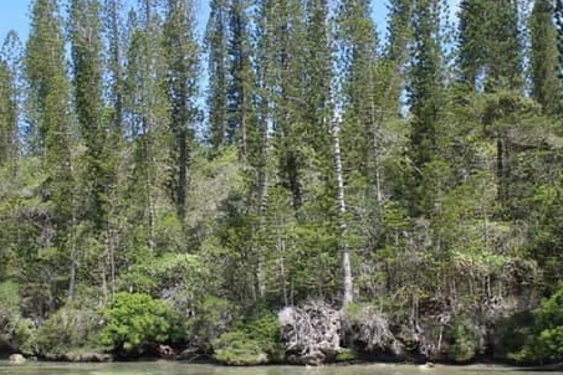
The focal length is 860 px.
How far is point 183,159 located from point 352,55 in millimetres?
12802

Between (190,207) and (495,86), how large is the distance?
15373mm

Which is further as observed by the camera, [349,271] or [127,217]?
[127,217]

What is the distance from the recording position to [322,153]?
106 ft

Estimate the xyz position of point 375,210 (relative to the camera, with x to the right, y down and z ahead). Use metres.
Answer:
(3.45, 0.85, 31.36)

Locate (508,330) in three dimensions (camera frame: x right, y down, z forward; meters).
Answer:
(6.78, 4.28, 25.44)

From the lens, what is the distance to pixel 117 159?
131ft

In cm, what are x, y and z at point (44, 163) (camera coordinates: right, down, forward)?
(-1259, -128, 4535)

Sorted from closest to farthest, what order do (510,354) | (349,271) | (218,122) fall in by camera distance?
(510,354) → (349,271) → (218,122)

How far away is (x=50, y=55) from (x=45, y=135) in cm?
446

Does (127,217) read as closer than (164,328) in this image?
No

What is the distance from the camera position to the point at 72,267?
38.3 meters

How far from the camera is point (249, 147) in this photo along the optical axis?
3554cm

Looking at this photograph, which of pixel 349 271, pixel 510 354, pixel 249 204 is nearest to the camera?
pixel 510 354

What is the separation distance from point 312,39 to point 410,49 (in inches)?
157

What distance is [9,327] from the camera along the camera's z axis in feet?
120

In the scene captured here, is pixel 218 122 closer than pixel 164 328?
No

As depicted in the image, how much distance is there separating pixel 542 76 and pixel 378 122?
9.20 meters

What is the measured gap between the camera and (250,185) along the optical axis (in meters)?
36.0

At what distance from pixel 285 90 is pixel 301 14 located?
3.18m

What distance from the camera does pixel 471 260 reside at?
27303 mm

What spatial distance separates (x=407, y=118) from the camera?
3956cm

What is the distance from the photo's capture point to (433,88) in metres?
31.7
